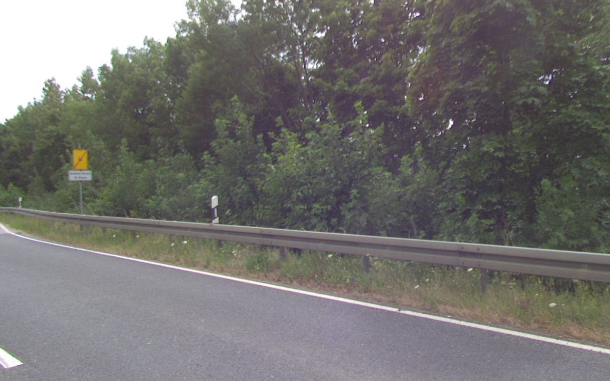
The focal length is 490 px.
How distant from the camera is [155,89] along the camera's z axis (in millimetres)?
28112

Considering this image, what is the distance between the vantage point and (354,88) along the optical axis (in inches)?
638

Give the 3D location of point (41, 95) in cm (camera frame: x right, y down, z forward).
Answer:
(-2598, -919, 4950)

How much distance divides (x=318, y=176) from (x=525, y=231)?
429cm

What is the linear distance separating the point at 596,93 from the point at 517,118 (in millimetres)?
1803

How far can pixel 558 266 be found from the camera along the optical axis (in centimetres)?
554

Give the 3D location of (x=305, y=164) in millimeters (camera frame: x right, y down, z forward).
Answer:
(27, -596, 11637)

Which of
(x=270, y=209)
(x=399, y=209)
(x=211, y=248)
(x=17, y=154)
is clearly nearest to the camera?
(x=399, y=209)

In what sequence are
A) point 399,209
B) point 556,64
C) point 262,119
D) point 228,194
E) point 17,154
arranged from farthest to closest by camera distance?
1. point 17,154
2. point 262,119
3. point 228,194
4. point 399,209
5. point 556,64

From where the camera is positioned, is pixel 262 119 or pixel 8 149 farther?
pixel 8 149

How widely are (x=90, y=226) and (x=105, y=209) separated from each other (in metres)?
4.10

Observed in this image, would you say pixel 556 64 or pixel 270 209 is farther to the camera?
pixel 270 209

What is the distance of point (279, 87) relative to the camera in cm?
2598

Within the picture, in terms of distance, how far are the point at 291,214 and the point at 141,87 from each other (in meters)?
22.0

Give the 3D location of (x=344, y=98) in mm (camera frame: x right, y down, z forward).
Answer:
(1341, -3066, 16730)

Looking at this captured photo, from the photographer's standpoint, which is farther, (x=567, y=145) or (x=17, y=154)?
(x=17, y=154)

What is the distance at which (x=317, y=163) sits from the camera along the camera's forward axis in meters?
11.5

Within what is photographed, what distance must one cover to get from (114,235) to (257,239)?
21.2ft

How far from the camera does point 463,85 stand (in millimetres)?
8215

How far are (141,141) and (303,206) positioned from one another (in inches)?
908

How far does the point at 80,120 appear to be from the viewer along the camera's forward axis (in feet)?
103

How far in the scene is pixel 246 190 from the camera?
13415mm

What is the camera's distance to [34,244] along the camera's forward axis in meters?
14.6
